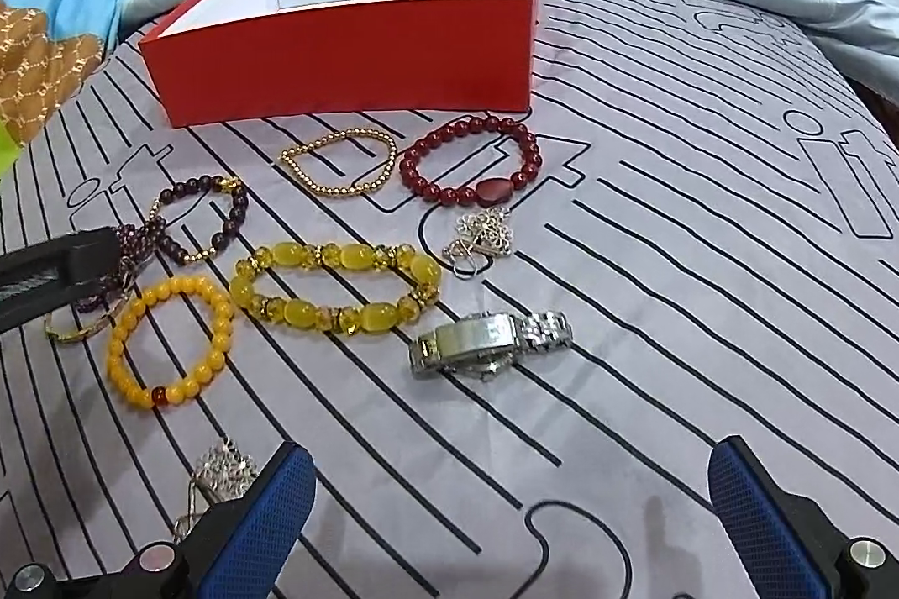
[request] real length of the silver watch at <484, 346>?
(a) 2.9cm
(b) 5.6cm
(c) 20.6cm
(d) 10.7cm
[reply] b
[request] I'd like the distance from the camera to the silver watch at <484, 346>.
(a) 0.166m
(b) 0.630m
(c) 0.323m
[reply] a
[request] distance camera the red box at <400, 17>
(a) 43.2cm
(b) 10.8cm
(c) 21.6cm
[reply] c
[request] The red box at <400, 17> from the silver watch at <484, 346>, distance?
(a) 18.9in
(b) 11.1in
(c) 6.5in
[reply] c
